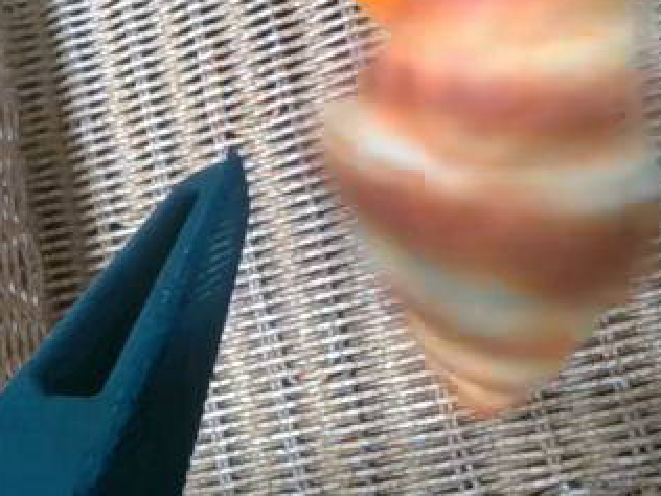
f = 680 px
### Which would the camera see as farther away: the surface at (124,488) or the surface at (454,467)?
the surface at (454,467)

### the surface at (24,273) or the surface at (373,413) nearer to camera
the surface at (373,413)

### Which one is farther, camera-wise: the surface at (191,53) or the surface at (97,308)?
the surface at (191,53)

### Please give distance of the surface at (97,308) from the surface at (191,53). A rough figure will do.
~201 millimeters

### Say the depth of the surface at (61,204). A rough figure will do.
~293 millimeters

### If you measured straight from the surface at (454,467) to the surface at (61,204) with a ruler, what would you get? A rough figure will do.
~188 millimeters

